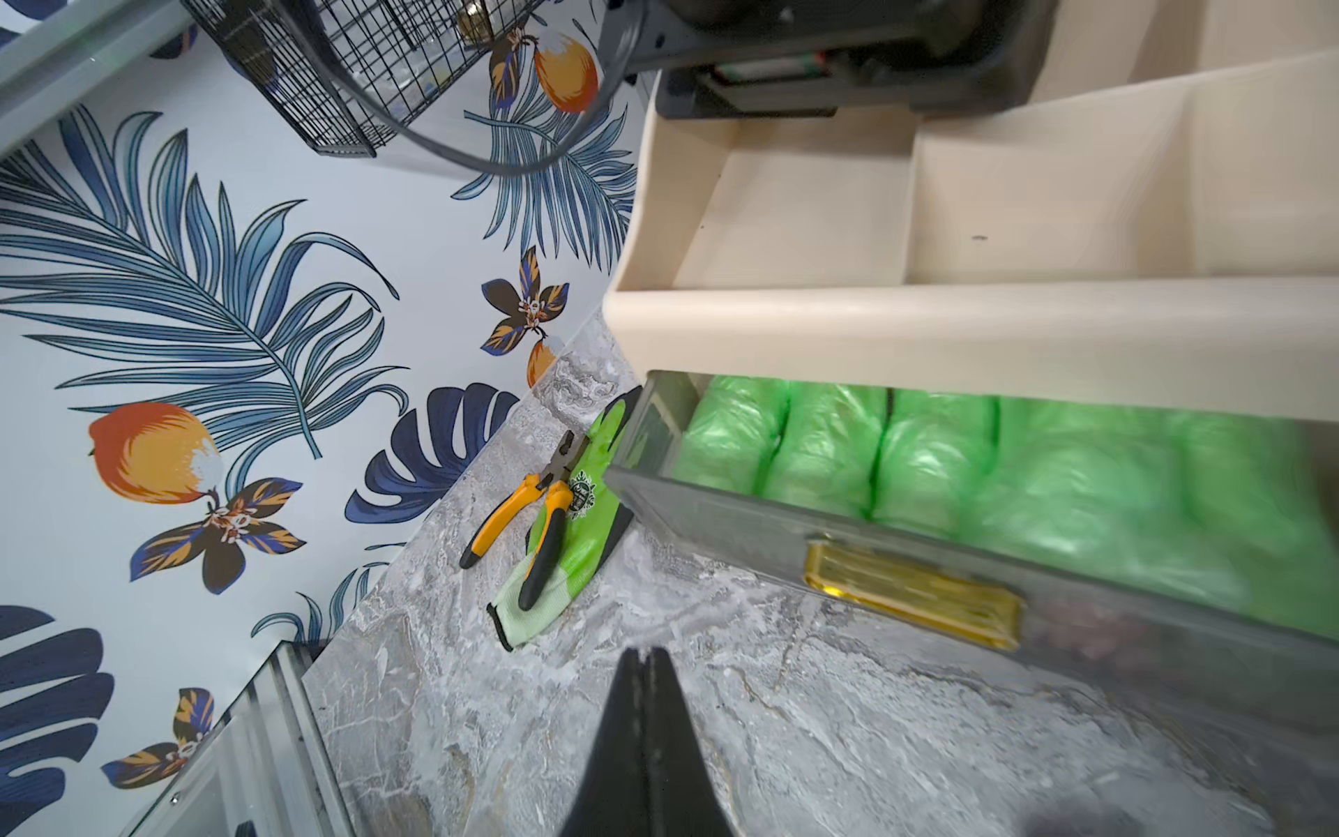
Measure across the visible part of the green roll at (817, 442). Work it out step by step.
Actual size ≈ 3.2 cm
Endpoints: (783, 436), (877, 454)
Size in pixels = √((877 - 783)² + (454 - 436)²) = 96 px
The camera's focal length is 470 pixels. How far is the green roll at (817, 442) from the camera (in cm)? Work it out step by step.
Depth = focal length × actual size / size in pixels = 470 × 3.2 / 96 = 15.7 cm
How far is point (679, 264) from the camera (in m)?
0.188
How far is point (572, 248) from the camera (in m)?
0.607
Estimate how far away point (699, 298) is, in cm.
14.3
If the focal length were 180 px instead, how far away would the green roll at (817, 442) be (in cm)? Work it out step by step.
Depth = focal length × actual size / size in pixels = 180 × 3.2 / 96 = 6.0 cm
